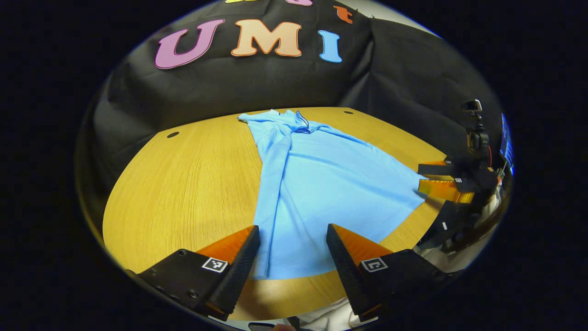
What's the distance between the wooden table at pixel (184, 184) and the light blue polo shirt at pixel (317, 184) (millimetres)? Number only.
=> 234
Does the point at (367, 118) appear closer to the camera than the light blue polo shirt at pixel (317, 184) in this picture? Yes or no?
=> No.
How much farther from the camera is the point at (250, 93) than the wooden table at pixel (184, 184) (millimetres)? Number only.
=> 352
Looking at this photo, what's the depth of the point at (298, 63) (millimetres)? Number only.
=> 536
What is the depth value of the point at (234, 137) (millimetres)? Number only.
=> 378
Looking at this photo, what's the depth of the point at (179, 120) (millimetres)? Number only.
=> 486
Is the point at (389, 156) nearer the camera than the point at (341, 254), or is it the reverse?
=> point at (341, 254)
